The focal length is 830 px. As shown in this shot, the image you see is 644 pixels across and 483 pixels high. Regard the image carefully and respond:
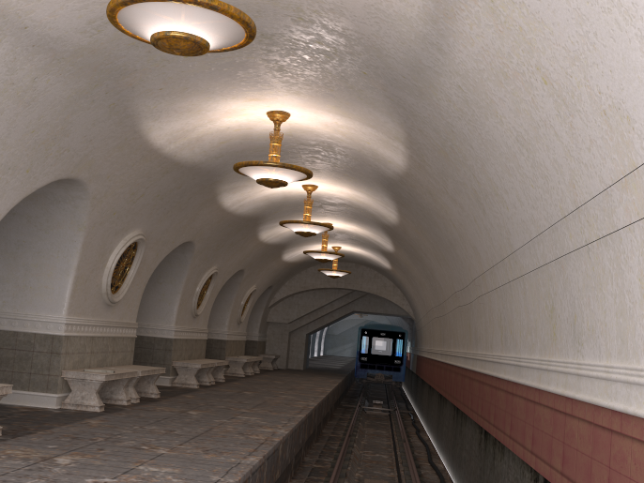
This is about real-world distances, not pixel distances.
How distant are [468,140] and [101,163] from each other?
15.5 feet

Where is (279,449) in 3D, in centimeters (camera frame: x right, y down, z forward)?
(-50, 246, 976)

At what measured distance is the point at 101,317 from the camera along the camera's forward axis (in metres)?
12.6

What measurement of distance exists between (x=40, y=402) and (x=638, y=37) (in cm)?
947

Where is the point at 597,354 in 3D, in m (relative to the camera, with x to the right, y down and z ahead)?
(1.73, 0.71, 5.24)

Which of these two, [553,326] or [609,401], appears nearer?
[609,401]

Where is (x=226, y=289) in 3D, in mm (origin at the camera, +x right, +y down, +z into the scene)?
(-2619, 1317, 22796)

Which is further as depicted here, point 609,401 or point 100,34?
point 100,34

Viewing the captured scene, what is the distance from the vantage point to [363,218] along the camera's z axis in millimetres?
17768

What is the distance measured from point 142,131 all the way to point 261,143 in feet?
8.17

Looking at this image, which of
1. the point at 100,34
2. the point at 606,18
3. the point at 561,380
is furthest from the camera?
the point at 100,34

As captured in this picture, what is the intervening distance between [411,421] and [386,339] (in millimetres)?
10765

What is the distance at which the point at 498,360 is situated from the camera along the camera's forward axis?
9394 mm

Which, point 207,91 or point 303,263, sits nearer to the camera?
point 207,91

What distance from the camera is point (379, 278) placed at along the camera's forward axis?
2942 centimetres

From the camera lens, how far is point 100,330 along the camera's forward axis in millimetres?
12521

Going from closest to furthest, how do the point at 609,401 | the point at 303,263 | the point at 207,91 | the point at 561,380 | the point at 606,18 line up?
the point at 606,18
the point at 609,401
the point at 561,380
the point at 207,91
the point at 303,263

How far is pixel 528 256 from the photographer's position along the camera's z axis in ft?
23.8

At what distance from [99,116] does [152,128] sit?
119 cm

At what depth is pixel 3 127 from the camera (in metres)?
7.71

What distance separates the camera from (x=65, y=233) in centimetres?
1094

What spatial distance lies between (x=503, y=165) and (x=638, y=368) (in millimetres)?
2831

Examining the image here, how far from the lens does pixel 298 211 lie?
59.7 ft
